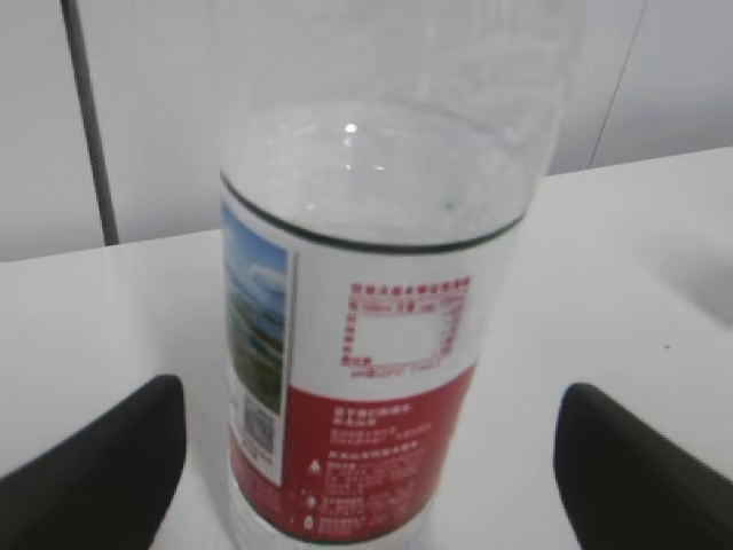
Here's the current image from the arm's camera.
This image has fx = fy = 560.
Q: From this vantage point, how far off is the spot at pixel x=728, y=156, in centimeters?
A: 44.2 centimeters
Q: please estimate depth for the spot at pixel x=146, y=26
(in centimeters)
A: 25.6 centimeters
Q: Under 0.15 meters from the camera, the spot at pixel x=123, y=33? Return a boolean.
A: False
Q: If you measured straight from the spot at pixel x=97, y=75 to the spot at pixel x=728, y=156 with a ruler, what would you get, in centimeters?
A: 44.3 centimeters
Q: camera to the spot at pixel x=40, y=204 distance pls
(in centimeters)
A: 27.1 centimeters
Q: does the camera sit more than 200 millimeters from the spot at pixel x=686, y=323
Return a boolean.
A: True
